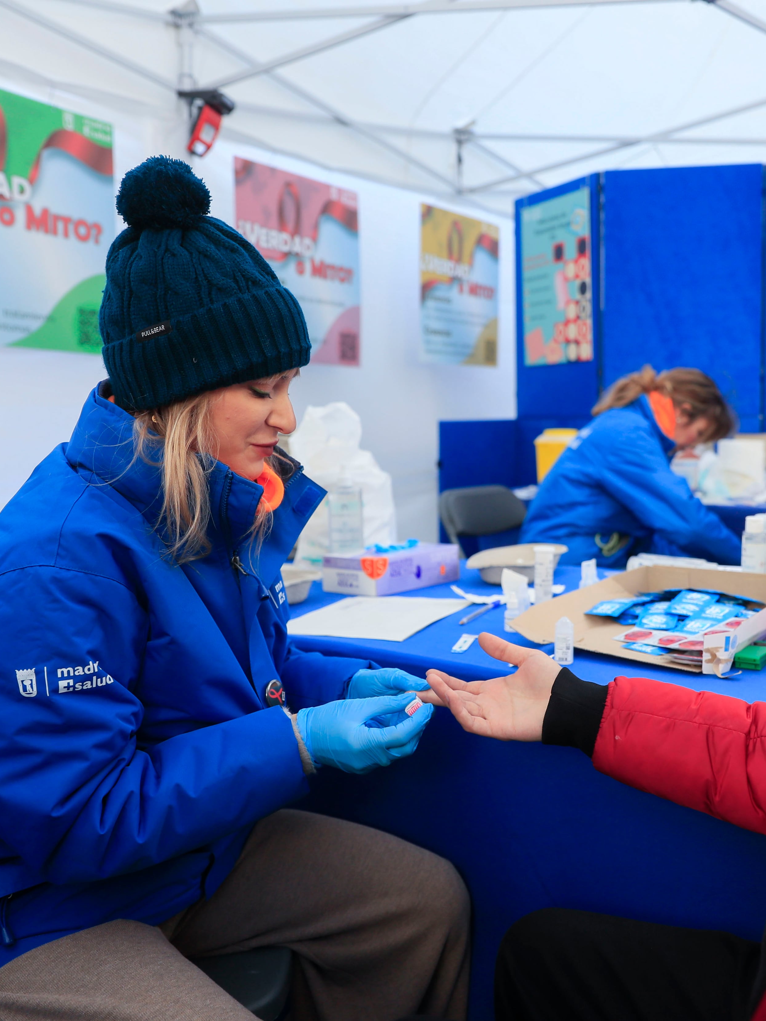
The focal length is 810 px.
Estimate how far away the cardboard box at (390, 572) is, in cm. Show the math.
Edges: (322, 577), (459, 563)
Physical size ~ 33.2 cm
Apparent size = sqrt((459 - 322)**2 + (577 - 563)**2) = 138 px
Depth = focal length * physical size / apparent size = 810 * 33.2 / 138 = 194.9 cm
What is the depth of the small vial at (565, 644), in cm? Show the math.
Edges: (565, 616), (562, 666)
Physical size ~ 8.3 cm
Apparent size = sqrt((565 - 562)**2 + (666 - 616)**2) = 50 px
Depth = focal length * physical size / apparent size = 810 * 8.3 / 50 = 134.5 cm
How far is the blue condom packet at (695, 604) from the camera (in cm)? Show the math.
Edges: (666, 612), (719, 595)
Physical size ~ 10.6 cm
Apparent size = sqrt((719 - 666)**2 + (612 - 595)**2) = 56 px
Depth = focal length * physical size / apparent size = 810 * 10.6 / 56 = 153.3 cm
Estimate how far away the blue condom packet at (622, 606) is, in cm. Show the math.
Edges: (587, 610), (649, 601)
Physical size ~ 11.8 cm
Apparent size = sqrt((649 - 587)**2 + (610 - 601)**2) = 63 px
Depth = focal length * physical size / apparent size = 810 * 11.8 / 63 = 151.7 cm
